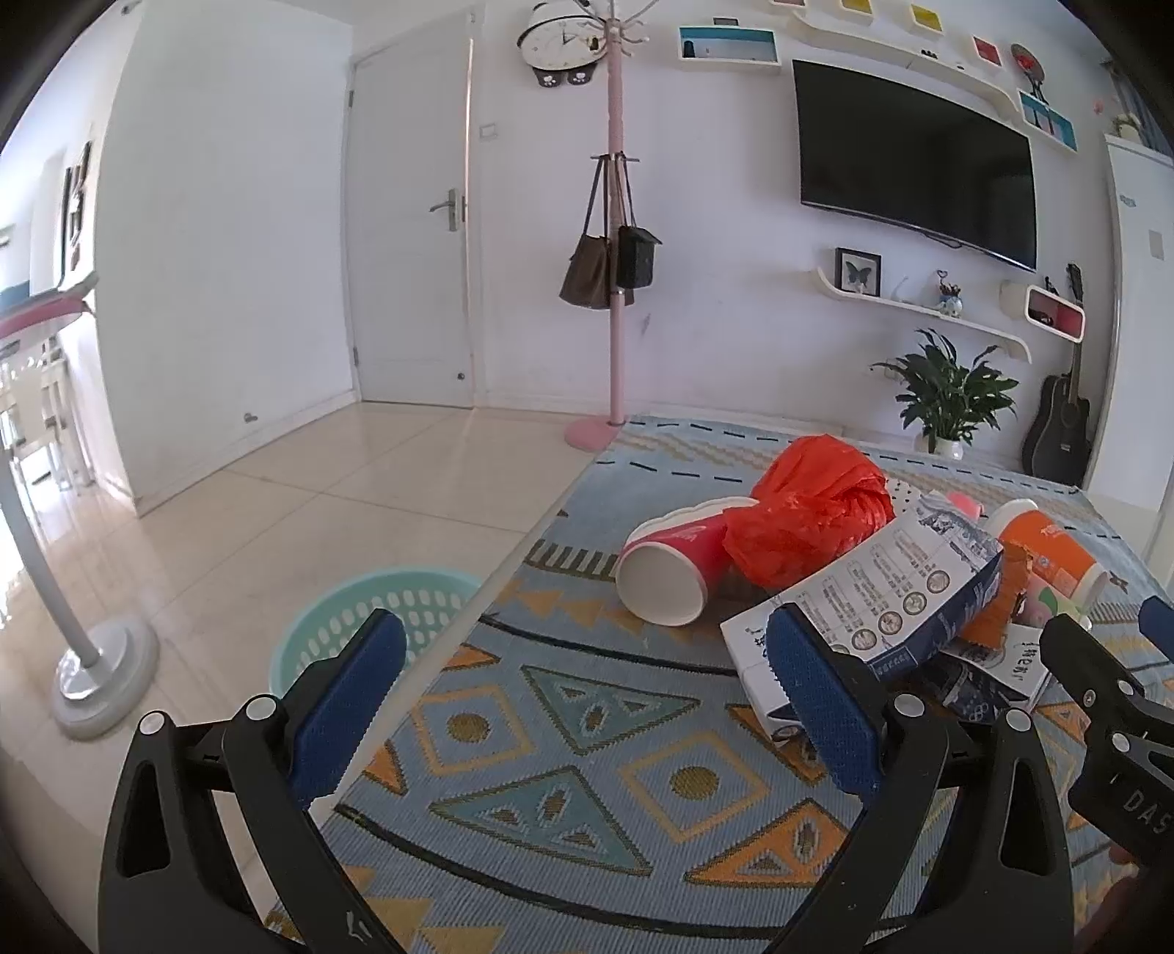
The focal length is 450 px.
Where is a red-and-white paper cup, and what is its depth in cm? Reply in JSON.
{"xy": [674, 561], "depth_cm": 22.3}
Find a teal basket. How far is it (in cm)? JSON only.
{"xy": [425, 597], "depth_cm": 51.5}
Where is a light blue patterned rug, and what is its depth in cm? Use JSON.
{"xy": [585, 787], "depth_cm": 15.6}
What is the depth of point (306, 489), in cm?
127.3
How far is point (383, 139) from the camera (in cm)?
156.7
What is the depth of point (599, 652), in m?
0.23
